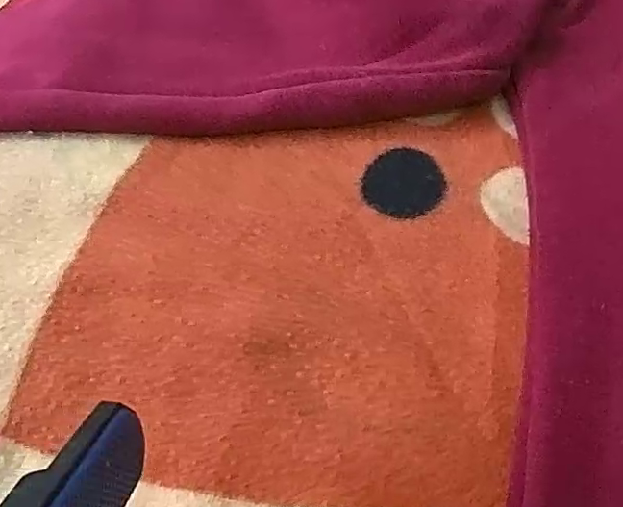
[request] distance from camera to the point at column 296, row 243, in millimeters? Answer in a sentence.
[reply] From where the picture was taken, the point at column 296, row 243 is about 175 mm away.
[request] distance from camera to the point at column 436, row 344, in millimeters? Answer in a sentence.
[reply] From where the picture was taken, the point at column 436, row 344 is about 153 mm away.
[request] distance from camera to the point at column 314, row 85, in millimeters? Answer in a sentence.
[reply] From where the picture was taken, the point at column 314, row 85 is about 202 mm away.
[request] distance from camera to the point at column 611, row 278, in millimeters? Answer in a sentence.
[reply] From where the picture was taken, the point at column 611, row 278 is about 151 mm away.
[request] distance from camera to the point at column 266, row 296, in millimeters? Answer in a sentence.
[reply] From where the picture was taken, the point at column 266, row 296 is about 165 mm away.
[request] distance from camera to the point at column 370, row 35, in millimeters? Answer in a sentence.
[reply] From where the picture was taken, the point at column 370, row 35 is about 215 mm away.
